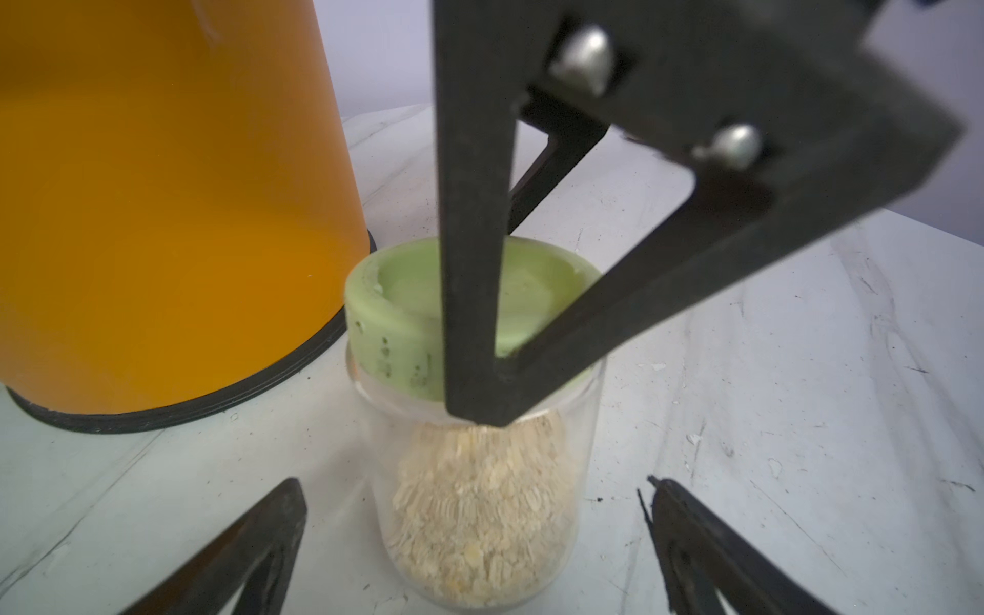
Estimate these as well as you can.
- How far does the orange bin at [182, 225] sit to either side of the jaws?
a) 0.122 meters to the right
b) 0.122 meters to the left
- b)
- Work out whether, in its camera frame, the gripper shifts up or down to point straight at the orange bin.
a) up
b) down
- a)
- With 0.1 meters more along my pointing direction, would I still be short of the orange bin?
a) No
b) Yes
- a)
